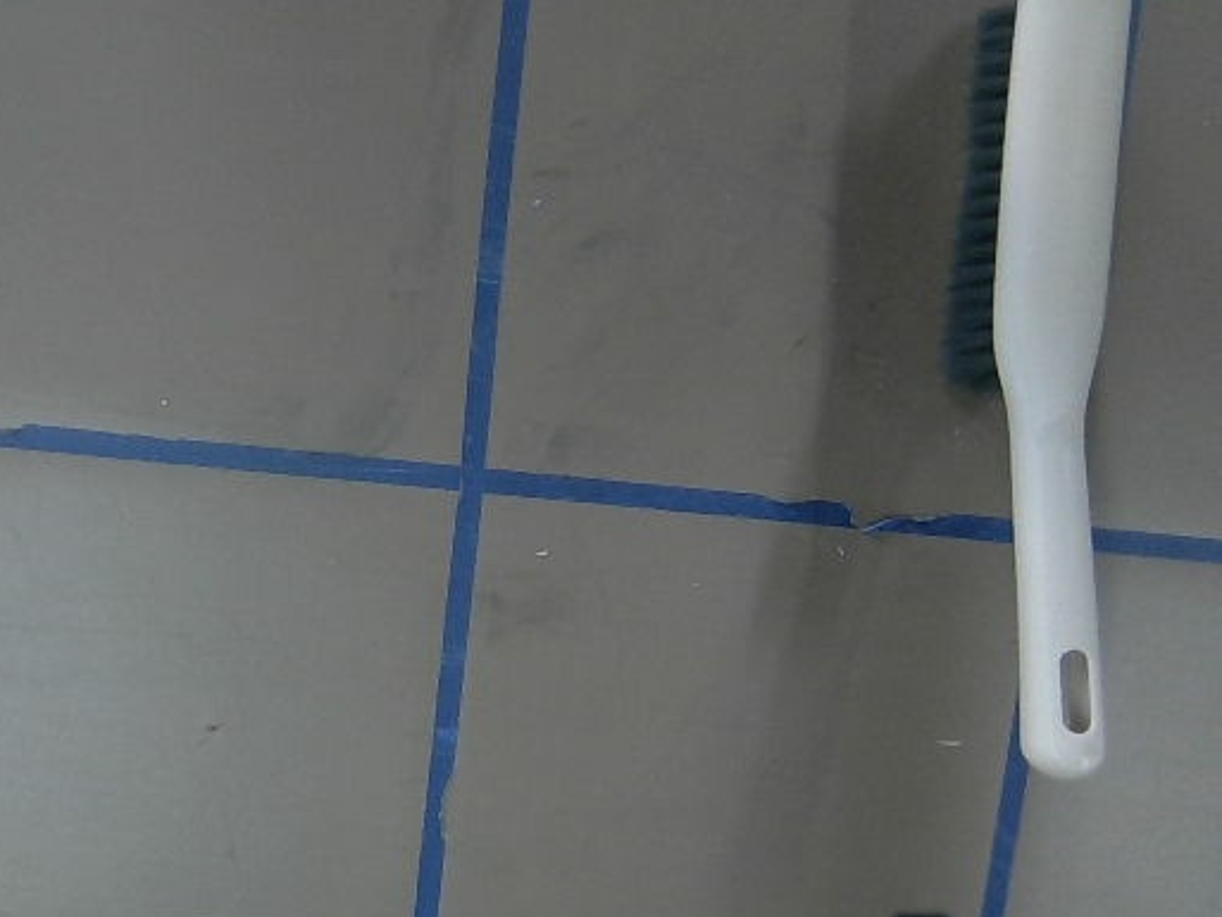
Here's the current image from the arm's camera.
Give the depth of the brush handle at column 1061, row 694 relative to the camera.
~14.5 inches
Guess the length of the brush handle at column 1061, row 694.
~4.8 inches
